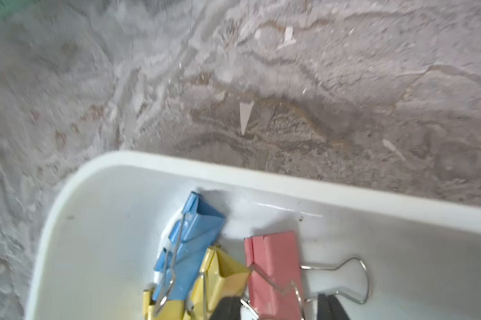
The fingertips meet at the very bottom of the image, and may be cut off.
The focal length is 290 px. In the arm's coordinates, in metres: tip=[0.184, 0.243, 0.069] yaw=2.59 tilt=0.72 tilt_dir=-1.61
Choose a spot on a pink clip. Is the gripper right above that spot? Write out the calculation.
Pink clip: at (272, 262)
Where the gripper would land: (327, 270)
Offset right in the image ≈ -0.024 m
Offset up in the image ≈ 0.004 m
Image right, in the arm's axes = (cos(yaw), sin(yaw)) = (cos(2.59), sin(2.59)) = (-0.852, 0.524)
Image up, in the arm's axes = (-sin(yaw), cos(yaw)) = (-0.524, -0.852)
Move = offset right * image right + offset up * image up = -0.024 * (-0.852, 0.524) + 0.004 * (-0.524, -0.852) = (0.018, -0.016) m
Target = tip + move = (0.184, 0.243) + (0.018, -0.016) = (0.202, 0.227) m
Distance to move = sqrt(0.018^2 + (-0.016)^2) = 0.024 m
Lined up (within 0.02 m)? 0.024 >= 0.02, so no
